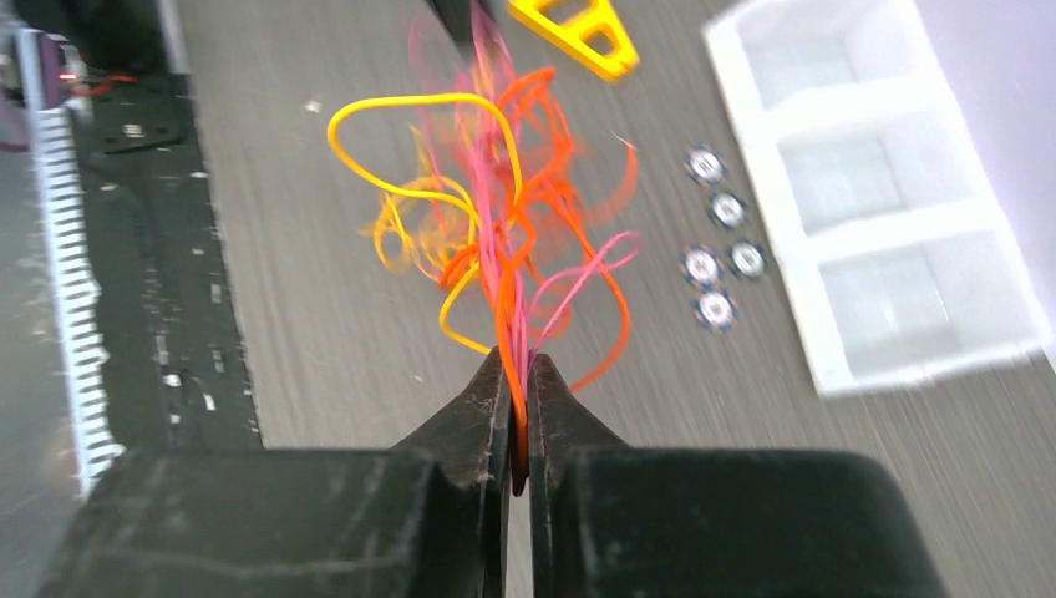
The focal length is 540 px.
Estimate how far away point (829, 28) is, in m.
0.54
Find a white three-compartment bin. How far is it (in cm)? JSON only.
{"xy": [892, 242], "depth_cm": 43.5}
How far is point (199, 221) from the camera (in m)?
0.46
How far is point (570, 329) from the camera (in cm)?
47.1
